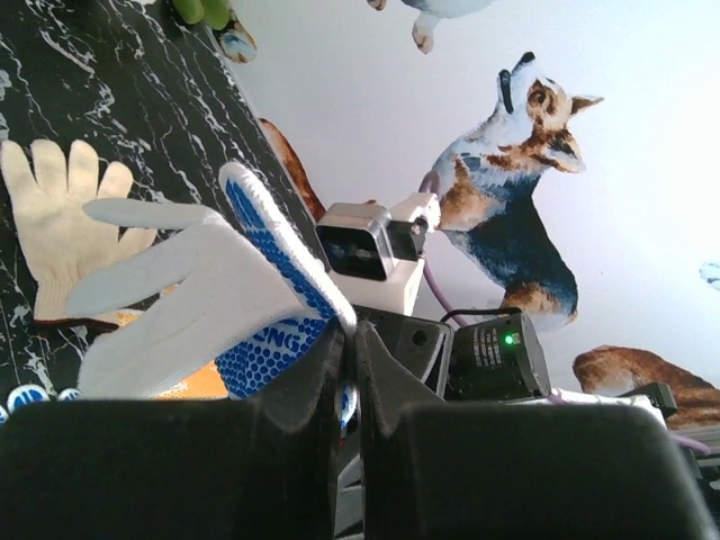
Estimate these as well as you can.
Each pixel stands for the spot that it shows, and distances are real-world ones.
Straight-line distance, point [614, 269] to point [47, 146]: 72.8 centimetres.
The photo places point [74, 35] at a depth of 53.0 centimetres.
Relative to the camera, point [448, 47] sits at a depth of 63.6 centimetres.
Point [174, 146] has a depth from the camera of 58.8 centimetres.
